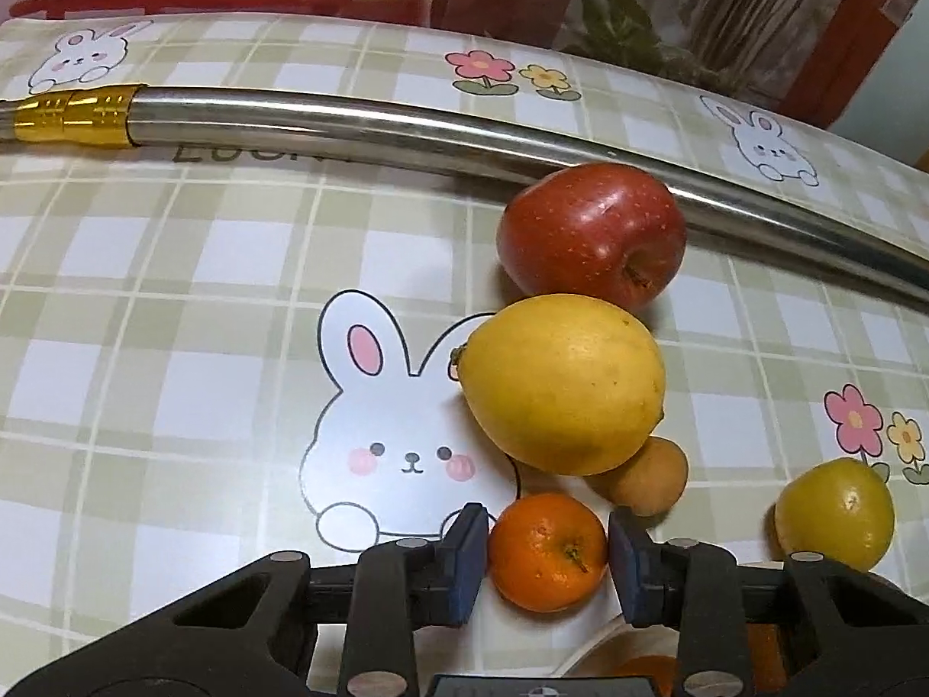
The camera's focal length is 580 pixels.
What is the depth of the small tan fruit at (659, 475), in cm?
18.5
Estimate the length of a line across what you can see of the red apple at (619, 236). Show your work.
Actual size ≈ 6.5 cm
Edge pixels: (501, 217), (684, 248)
Apparent size = √((684 - 501)² + (248 - 217)²) = 186 px
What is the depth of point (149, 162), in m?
0.190
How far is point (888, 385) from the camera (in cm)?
26.1
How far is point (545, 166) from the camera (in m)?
0.227
